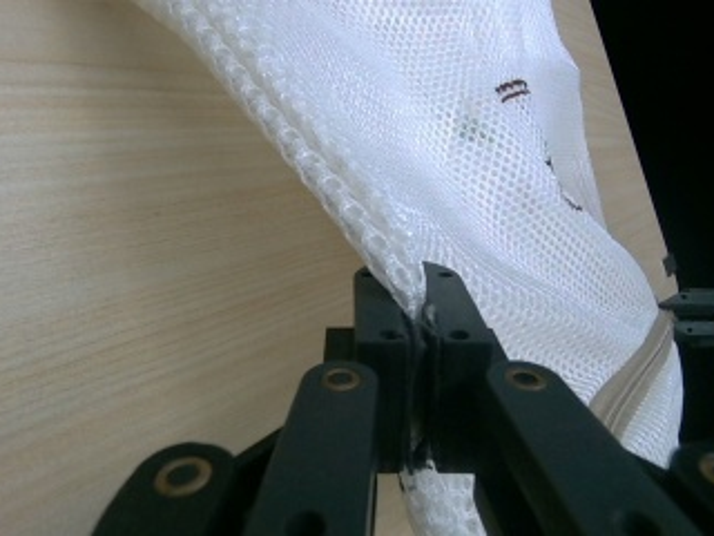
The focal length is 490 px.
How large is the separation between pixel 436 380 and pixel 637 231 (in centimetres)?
53.4

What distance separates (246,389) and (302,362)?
0.024m

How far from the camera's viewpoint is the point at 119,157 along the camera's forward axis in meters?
0.141

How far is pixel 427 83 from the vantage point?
0.213 metres

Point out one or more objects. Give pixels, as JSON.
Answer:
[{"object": "mesh bag", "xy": [471, 146]}]

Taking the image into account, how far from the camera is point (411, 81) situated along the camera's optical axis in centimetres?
21.0

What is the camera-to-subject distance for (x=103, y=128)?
0.139 meters

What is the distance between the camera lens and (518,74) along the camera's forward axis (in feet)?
0.825

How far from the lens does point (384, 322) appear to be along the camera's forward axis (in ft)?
0.280

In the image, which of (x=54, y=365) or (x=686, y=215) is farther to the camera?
(x=686, y=215)

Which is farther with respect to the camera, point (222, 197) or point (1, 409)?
point (222, 197)

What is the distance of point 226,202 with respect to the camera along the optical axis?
163mm

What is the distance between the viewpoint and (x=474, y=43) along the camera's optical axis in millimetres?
232

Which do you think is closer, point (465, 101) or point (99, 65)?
point (99, 65)

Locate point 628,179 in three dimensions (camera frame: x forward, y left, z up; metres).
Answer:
(0.539, -0.306, 0.099)

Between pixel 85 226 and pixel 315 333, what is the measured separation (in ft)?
0.273

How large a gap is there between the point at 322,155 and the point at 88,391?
8.5cm

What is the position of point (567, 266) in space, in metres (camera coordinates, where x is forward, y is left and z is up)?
(0.230, -0.101, 0.001)
